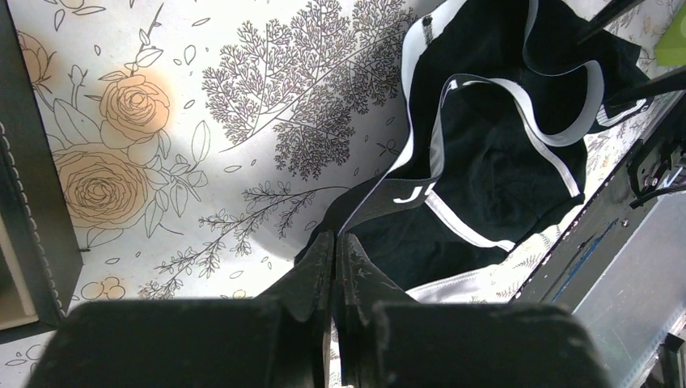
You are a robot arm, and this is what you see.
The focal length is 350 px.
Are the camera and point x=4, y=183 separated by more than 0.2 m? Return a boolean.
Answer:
False
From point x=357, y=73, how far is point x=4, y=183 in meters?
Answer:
About 0.160 m.
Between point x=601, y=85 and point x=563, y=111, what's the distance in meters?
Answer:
About 0.025 m.
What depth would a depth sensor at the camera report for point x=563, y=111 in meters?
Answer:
About 0.240 m.
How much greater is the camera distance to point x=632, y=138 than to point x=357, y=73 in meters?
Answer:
About 0.175 m.
